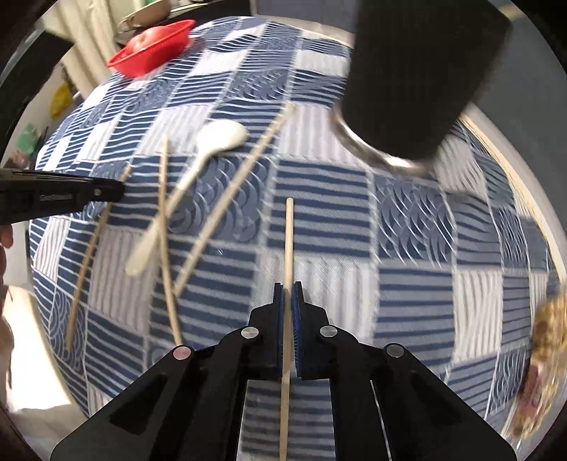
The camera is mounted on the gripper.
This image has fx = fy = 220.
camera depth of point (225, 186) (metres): 0.16
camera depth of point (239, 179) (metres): 0.16
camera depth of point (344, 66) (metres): 0.22
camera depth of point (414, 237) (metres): 0.14
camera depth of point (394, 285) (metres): 0.13
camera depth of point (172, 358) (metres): 0.05
